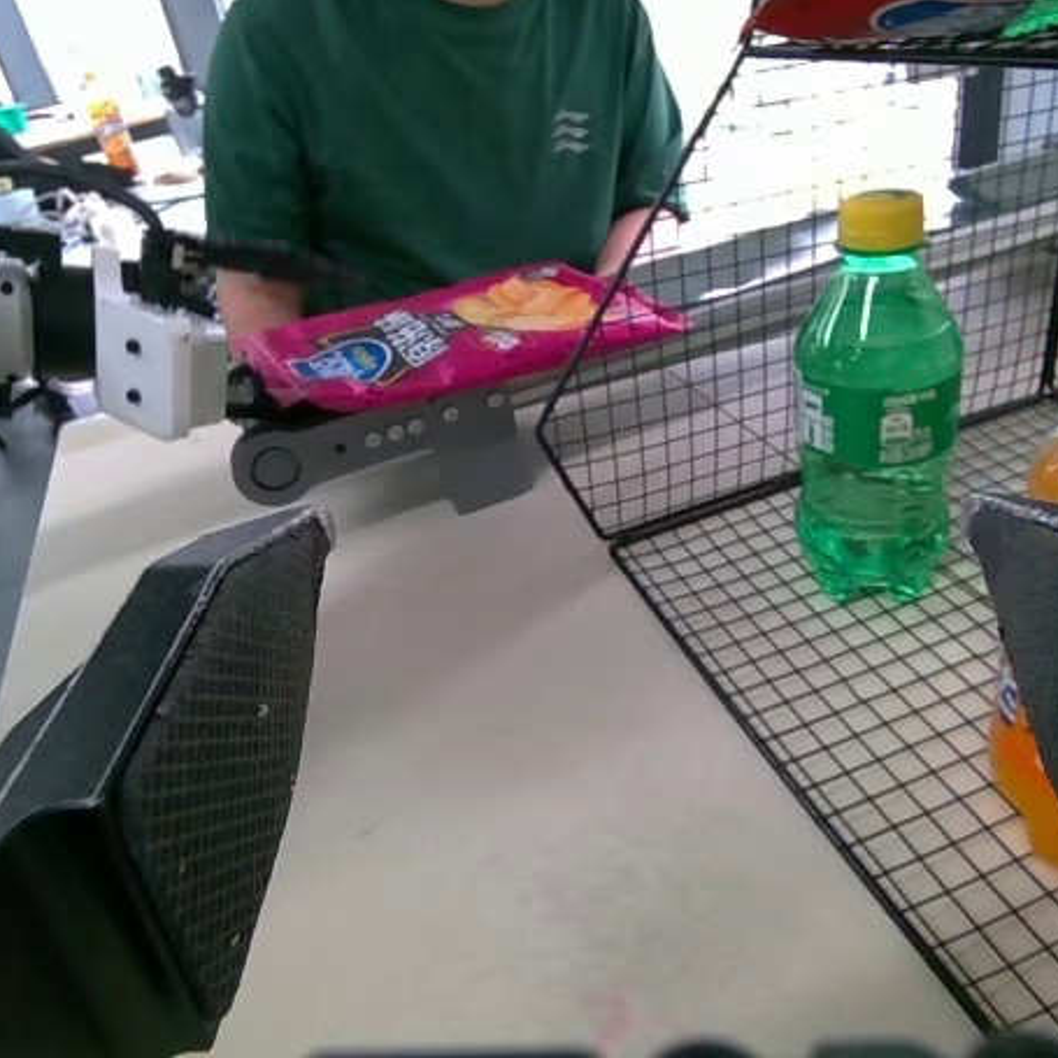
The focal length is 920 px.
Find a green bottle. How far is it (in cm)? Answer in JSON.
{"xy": [882, 342], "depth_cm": 32.0}
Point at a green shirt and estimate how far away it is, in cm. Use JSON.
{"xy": [426, 140], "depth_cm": 83.2}
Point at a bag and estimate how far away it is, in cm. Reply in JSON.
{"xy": [489, 331], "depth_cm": 49.6}
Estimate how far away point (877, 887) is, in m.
0.268
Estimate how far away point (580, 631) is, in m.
0.399
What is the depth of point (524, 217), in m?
0.892
